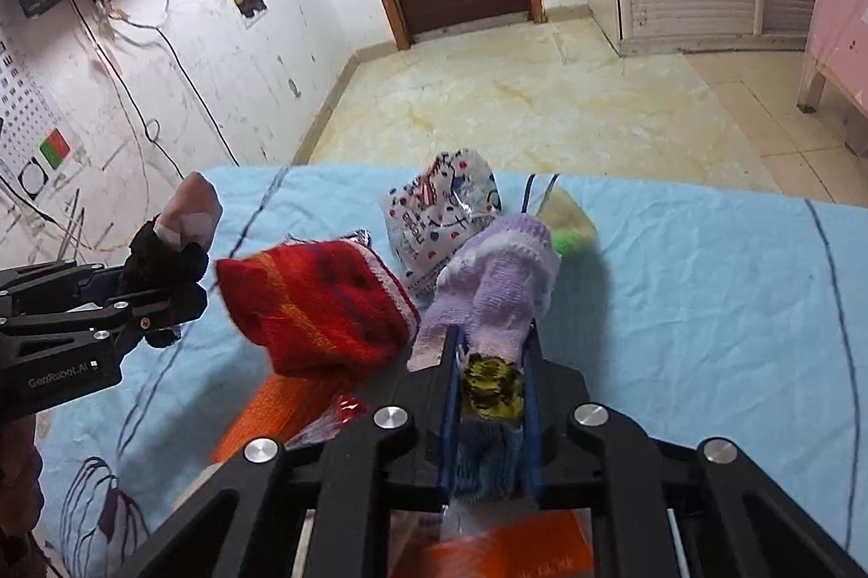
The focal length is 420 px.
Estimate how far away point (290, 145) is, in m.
1.62
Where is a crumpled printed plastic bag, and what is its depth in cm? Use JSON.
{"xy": [438, 212], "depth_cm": 19.7}
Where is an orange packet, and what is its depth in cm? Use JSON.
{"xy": [486, 564], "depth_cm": 10.2}
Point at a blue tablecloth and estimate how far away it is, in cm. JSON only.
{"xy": [725, 301], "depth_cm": 16.7}
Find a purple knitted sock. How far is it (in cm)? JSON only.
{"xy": [497, 294], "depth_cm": 11.1}
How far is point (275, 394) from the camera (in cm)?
15.6
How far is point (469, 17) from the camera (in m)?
2.26
